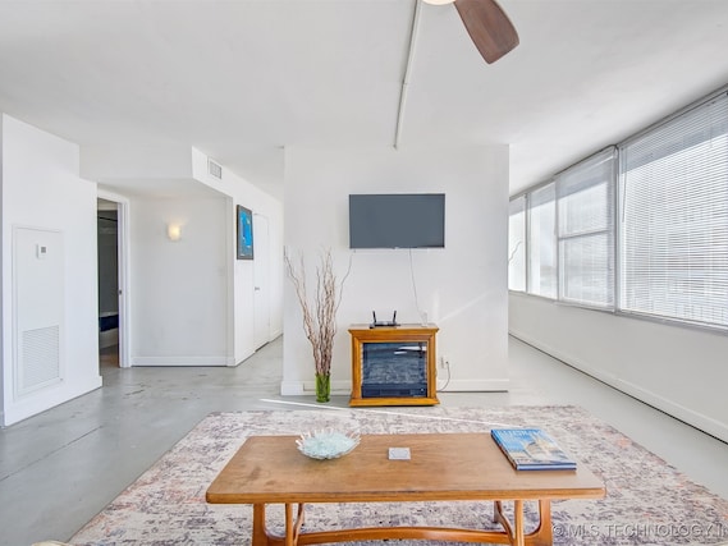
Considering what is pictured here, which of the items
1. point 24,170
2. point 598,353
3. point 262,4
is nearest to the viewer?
point 262,4

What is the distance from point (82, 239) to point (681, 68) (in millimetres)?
5416

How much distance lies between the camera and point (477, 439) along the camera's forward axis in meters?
1.93

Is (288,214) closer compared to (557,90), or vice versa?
(557,90)

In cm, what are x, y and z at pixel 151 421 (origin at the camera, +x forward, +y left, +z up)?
(348, 179, -125)

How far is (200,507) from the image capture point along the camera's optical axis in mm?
2144

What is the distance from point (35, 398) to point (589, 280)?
583cm

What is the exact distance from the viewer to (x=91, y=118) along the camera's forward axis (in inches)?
136

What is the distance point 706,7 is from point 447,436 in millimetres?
2500

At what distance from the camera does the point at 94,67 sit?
258 cm

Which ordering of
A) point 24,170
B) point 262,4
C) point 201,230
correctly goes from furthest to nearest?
point 201,230 > point 24,170 > point 262,4

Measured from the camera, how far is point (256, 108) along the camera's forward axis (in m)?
3.22

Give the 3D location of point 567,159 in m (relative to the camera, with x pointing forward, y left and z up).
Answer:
(4.82, -2.46, 1.37)

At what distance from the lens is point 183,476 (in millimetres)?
2478

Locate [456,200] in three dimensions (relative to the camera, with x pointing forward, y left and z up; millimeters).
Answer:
(4195, -962, 759)

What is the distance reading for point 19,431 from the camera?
331cm

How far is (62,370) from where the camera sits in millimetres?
4013

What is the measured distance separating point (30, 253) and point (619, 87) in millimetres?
5004

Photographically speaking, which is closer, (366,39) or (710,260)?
(366,39)

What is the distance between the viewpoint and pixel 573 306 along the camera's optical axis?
5050 millimetres

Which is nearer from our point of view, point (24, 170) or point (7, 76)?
point (7, 76)

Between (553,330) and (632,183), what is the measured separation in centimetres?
244

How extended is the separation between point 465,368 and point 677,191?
8.15ft
